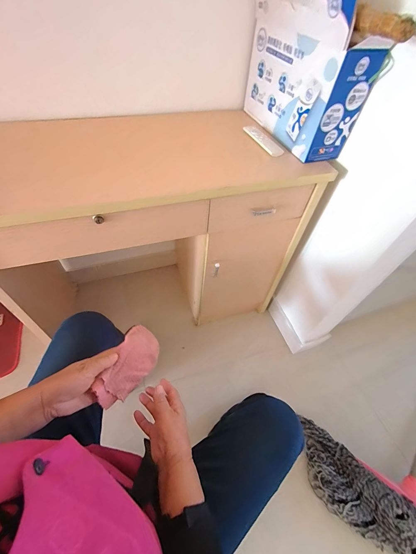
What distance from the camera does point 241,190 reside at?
569 millimetres

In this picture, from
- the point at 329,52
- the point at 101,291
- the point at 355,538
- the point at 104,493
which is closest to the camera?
the point at 104,493

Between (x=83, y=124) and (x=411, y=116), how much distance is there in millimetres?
906

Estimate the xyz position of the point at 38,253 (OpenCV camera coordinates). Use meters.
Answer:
(-0.362, -0.050, 0.542)

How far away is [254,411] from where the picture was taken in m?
0.50

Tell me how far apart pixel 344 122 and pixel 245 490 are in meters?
0.75

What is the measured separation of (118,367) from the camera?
1.465ft

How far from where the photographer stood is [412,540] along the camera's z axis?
67.7 cm

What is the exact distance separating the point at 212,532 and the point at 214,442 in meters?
0.12

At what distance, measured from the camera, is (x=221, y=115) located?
29.26 inches

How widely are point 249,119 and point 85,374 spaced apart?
771mm

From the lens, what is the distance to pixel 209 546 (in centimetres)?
37.8

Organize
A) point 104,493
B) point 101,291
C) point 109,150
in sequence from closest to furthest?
point 104,493 < point 109,150 < point 101,291

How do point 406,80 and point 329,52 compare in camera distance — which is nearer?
point 329,52

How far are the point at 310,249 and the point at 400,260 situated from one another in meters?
0.35

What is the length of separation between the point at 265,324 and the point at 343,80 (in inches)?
33.94

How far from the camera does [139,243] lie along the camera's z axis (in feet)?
2.00

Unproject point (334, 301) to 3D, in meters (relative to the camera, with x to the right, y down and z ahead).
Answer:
(0.378, 0.073, 0.762)

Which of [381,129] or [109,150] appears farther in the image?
[381,129]

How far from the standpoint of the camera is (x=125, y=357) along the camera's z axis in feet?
1.50

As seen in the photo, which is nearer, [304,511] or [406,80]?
[406,80]

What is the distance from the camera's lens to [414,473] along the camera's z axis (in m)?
0.77

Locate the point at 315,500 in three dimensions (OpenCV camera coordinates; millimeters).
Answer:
(324, 672, 764)
